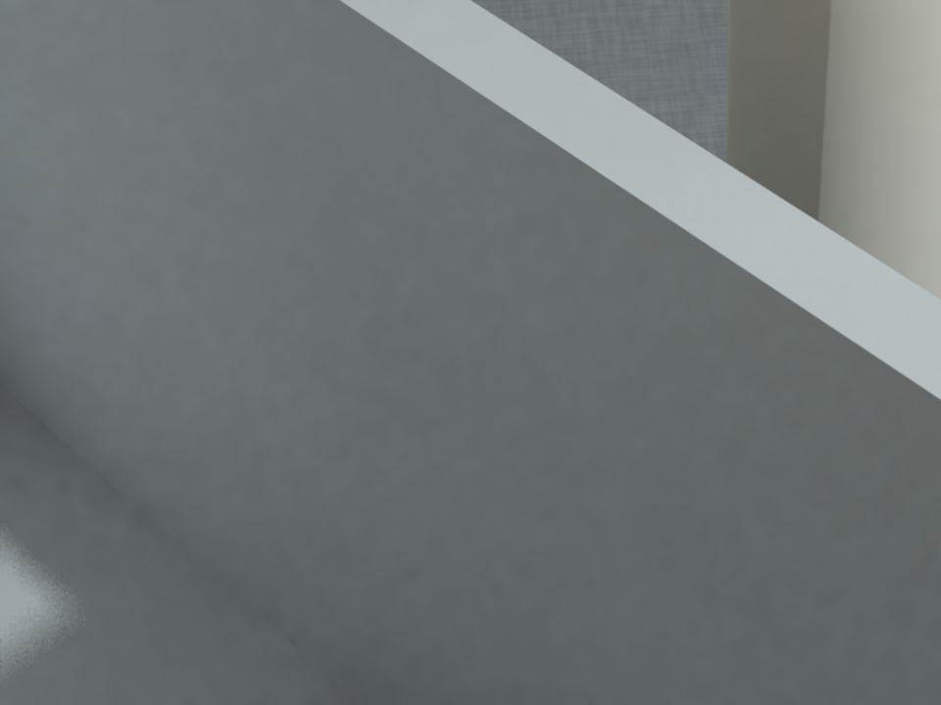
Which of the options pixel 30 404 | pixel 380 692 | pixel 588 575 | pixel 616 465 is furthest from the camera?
pixel 30 404

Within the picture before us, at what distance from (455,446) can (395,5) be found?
3.64 inches

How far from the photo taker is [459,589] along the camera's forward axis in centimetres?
47.3

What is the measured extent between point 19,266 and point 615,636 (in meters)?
0.20

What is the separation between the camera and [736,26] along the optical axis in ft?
1.32

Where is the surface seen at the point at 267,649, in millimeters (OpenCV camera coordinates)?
(-47, 68, 565)

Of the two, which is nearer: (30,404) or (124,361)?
(124,361)

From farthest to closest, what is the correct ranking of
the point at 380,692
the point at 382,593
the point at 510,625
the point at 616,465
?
the point at 380,692 > the point at 382,593 > the point at 510,625 > the point at 616,465

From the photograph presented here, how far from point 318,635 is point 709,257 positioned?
0.761 feet

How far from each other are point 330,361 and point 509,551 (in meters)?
0.05

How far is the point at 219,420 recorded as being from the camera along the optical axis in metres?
0.52

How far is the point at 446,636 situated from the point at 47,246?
13.0cm

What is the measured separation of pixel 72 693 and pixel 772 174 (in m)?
0.23

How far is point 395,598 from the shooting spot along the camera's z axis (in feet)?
1.64

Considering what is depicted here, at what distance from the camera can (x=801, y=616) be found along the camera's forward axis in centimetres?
37.7

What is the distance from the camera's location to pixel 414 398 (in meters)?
0.44

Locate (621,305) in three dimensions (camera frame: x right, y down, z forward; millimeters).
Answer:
(23, -7, 367)

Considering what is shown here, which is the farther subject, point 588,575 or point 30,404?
point 30,404

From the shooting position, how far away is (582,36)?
6.062ft

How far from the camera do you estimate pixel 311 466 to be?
0.50 metres

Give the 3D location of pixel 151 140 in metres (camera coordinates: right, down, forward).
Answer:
(-0.061, -0.040, 0.467)

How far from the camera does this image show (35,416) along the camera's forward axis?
2.031 ft

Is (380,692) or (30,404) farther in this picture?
(30,404)
